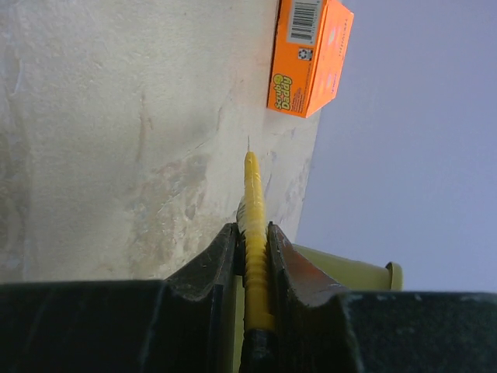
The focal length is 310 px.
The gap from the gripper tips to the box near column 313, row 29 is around 19 centimeters.
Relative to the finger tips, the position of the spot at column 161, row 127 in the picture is higher.
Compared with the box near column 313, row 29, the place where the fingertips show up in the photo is lower.
